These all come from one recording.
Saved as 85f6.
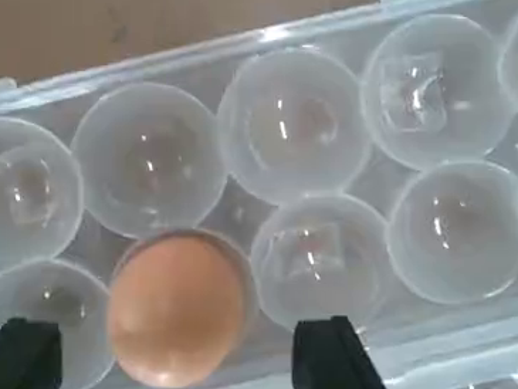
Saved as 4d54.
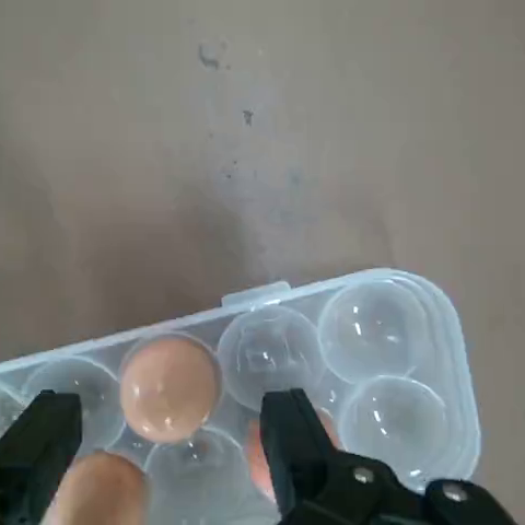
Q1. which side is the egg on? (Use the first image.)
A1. Left

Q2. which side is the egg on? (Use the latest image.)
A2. Left

